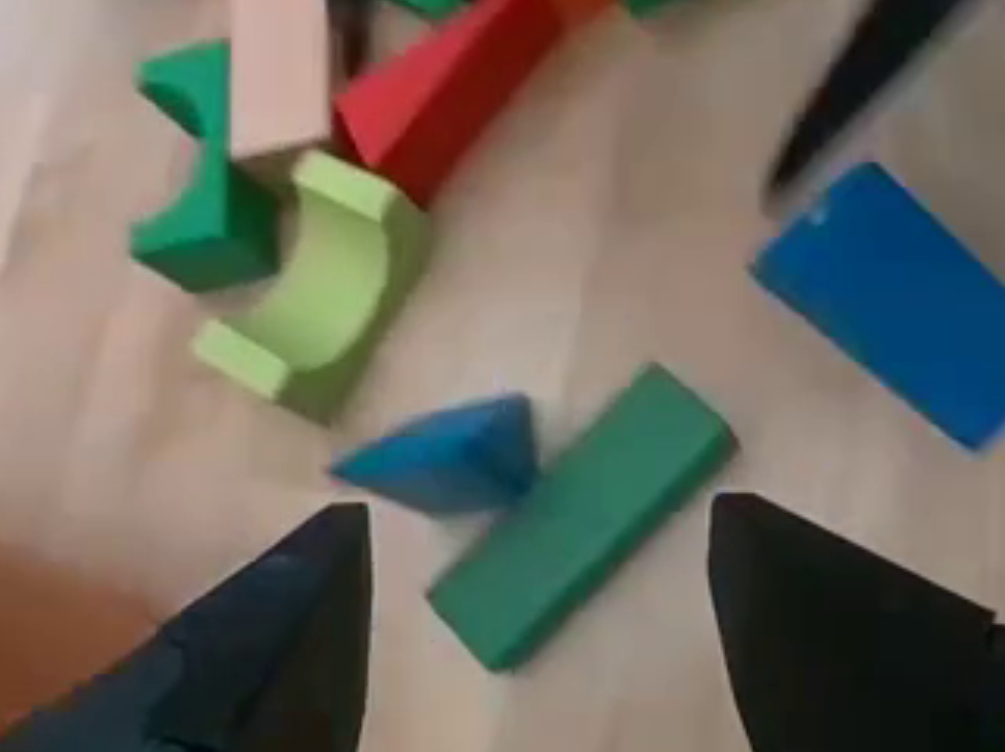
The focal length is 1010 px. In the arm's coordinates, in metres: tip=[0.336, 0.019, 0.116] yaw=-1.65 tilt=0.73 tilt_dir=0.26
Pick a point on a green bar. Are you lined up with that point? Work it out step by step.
Green bar: pixel (578, 516)
Where the gripper would land if it went straight down: (654, 647)
Offset right in the picture ≈ -0.013 m
Offset up in the picture ≈ 0.028 m
Picture right, in the arm's axes = (cos(yaw), sin(yaw)) = (cos(-1.65), sin(-1.65)) = (-0.079, -0.997)
Picture up, in the arm's axes = (-sin(yaw), cos(yaw)) = (0.997, -0.079)
Move = offset right · picture right + offset up · picture up = -0.013 · (-0.079, -0.997) + 0.028 · (0.997, -0.079) = (0.029, 0.011) m
Goal = tip + move = (0.336, 0.019) + (0.029, 0.011) = (0.365, 0.030) m
Distance to move = √(0.029² + 0.011²) = 0.031 m
Lined up (within 0.02 m)? 0.031 ≥ 0.02, so no
